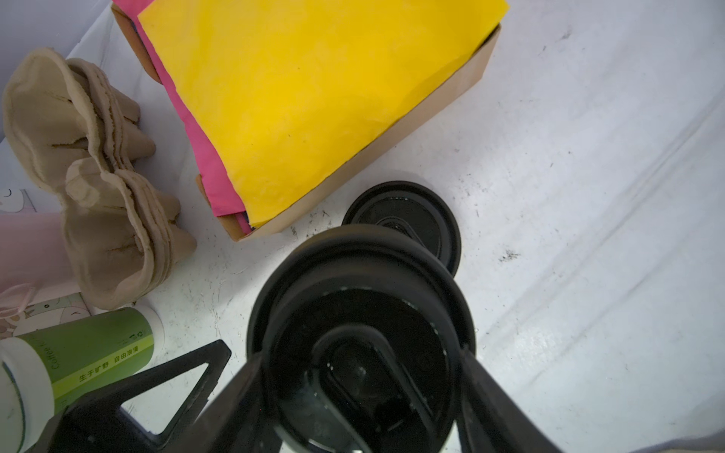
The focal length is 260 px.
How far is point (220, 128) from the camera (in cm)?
19.8
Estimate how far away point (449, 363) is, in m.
0.08
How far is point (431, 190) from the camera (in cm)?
19.8
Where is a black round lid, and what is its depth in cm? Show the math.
Position in the image: (398, 205)
Opposite edges: (361, 195), (460, 241)
Span in the image = √((460 - 361)² + (241 - 195)²) = 109 px
Physical span ≈ 7.7 cm
Distance = focal length × physical span / span in the image = 260 × 7.7 / 109 = 18.4 cm
